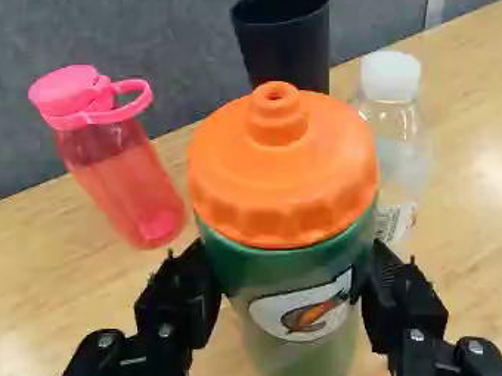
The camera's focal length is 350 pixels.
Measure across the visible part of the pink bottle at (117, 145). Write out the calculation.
Actual span ≈ 16.7 cm
Edge pixels: (75, 65), (169, 241)
Apparent span = sqrt((169 - 75)^2 + (241 - 65)^2) = 200 px
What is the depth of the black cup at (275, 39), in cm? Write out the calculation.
Actual span ≈ 7.7 cm
Edge pixels: (238, 39), (328, 39)
Apparent span = 328 - 238 = 90 px
Depth = focal length * actual span / apparent span = 350 * 7.7 / 90 = 29.9 cm
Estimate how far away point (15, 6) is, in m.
0.34
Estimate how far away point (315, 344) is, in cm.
16.0
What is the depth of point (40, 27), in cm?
36.5
